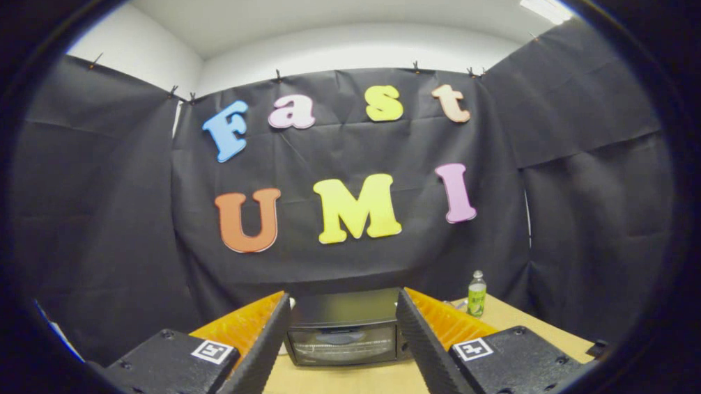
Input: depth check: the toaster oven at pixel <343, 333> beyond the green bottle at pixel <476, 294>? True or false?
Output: false
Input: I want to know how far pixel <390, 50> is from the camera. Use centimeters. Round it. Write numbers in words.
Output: one hundred twenty-seven centimetres
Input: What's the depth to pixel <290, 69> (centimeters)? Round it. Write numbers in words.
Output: one hundred twenty-one centimetres
